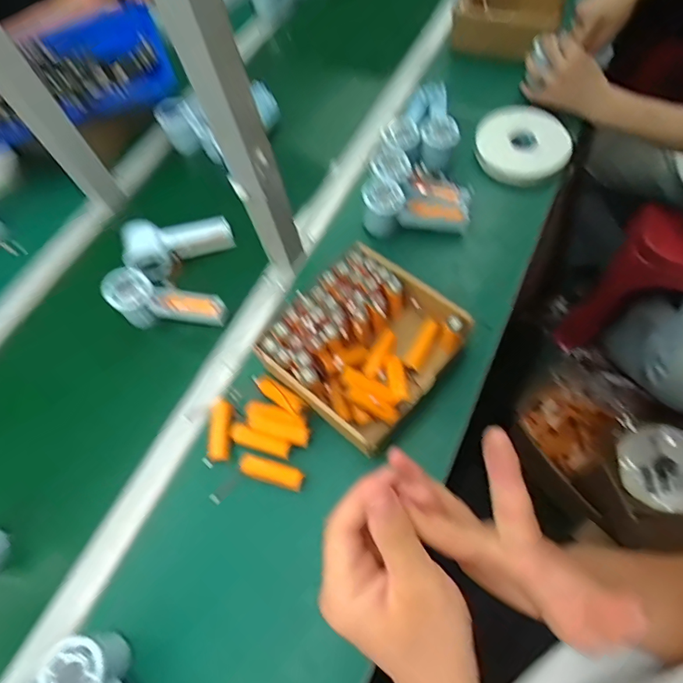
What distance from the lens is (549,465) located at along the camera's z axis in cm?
107.9

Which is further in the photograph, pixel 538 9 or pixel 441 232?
pixel 538 9

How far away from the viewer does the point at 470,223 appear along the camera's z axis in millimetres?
667

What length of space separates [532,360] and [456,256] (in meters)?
0.592

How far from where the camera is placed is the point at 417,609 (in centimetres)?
25.3

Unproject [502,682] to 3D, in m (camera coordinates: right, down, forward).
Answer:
(0.168, 0.354, 0.471)

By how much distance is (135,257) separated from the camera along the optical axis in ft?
2.277

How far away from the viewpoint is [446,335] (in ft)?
1.845

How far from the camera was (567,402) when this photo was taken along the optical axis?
3.756 feet

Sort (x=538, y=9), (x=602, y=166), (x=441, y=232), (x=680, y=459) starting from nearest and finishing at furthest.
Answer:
(x=441, y=232), (x=538, y=9), (x=680, y=459), (x=602, y=166)

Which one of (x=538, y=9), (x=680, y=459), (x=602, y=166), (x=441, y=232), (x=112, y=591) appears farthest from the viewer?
(x=602, y=166)

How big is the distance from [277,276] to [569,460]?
0.868 m

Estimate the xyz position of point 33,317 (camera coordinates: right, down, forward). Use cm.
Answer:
(-44.6, -3.5, 69.6)

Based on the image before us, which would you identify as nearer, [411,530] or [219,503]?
[411,530]

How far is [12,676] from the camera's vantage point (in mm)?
500

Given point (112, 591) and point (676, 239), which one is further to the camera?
point (676, 239)

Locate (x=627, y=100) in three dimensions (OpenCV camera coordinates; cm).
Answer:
(46.0, -38.7, 72.2)

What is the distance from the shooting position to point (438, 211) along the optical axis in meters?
0.678

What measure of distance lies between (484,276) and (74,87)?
69.6 cm

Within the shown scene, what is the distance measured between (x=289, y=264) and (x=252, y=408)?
21.2 centimetres

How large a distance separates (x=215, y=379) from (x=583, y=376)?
901mm

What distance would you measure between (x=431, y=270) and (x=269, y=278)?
0.234 m

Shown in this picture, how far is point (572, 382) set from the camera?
1127 millimetres
